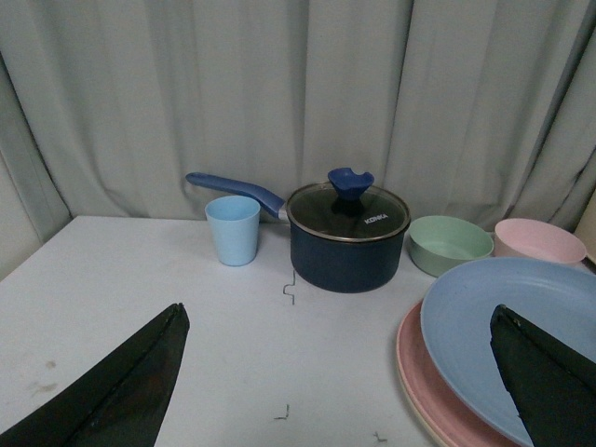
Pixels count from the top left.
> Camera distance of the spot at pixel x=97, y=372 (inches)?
Its depth is about 2.8in.
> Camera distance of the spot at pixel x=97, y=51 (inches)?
Its depth is about 19.5in.
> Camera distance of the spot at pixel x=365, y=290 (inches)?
Its depth is about 19.7in.
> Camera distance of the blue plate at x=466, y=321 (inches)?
Its depth is about 17.1in.
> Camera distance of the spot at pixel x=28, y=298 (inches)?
Its depth is about 19.1in.
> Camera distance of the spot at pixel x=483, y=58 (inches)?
Its depth is about 18.5in.
